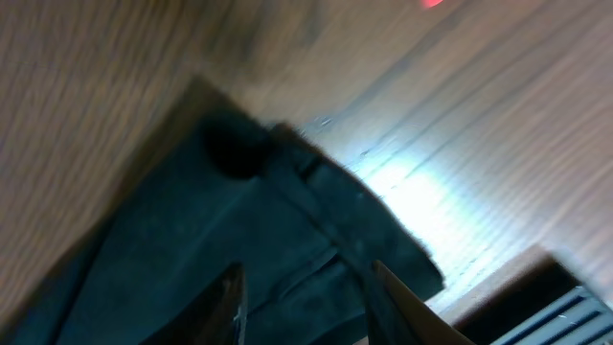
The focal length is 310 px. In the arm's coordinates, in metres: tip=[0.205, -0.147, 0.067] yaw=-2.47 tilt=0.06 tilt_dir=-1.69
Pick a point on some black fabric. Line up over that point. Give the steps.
Black fabric: pixel (245, 200)
Going straight down, the gripper lands at: (298, 178)
Gap right in the image ~ -0.031 m
Gap up in the image ~ -0.016 m
Image right, in the arm's axes = (cos(yaw), sin(yaw)) = (cos(-2.47), sin(-2.47)) = (-0.783, -0.622)
Image up, in the arm's axes = (-sin(yaw), cos(yaw)) = (0.622, -0.783)
Move = gap right * image right + gap up * image up = -0.031 * (-0.783, -0.622) + (-0.016) * (0.622, -0.783) = (0.014, 0.032) m
Target = tip + move = (0.205, -0.147) + (0.014, 0.032) = (0.219, -0.115) m
Length of the move = sqrt(0.014**2 + 0.032**2) = 0.035 m
Already lined up (within 0.02 m)? 0.035 >= 0.02, so no
